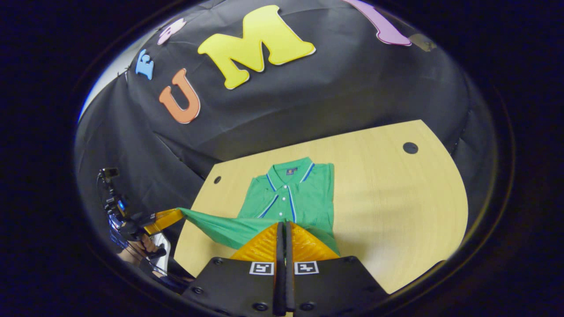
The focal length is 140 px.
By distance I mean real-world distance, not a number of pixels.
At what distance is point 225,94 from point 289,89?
243 mm

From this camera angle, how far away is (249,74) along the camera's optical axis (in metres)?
0.37

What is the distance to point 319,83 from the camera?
0.36 meters

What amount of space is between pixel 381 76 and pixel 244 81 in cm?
45.9

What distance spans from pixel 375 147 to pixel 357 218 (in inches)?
10.90

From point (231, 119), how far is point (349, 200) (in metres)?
0.54

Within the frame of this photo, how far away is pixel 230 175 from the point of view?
66.2cm

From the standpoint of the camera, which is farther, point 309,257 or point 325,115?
point 325,115

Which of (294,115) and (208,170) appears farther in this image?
(208,170)

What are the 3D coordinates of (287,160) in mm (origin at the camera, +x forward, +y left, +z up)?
(553, -21, 5)

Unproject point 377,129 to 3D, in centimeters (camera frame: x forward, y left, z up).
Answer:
(44.7, -37.2, 14.6)

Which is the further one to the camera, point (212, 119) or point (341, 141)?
point (212, 119)

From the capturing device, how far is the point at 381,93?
328mm

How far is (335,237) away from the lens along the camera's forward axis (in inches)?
10.47

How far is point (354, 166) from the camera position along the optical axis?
1.287 feet

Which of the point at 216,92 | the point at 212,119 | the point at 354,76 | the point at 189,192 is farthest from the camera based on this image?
the point at 189,192

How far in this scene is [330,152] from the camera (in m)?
0.48

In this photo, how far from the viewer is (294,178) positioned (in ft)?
1.51

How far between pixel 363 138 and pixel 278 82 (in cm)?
37.2

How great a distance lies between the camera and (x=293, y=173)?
1.593ft

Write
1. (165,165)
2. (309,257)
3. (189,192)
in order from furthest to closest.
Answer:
(189,192)
(165,165)
(309,257)

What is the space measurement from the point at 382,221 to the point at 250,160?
0.60 metres

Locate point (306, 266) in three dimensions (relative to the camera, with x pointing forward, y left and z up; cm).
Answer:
(5.8, -1.4, -6.8)
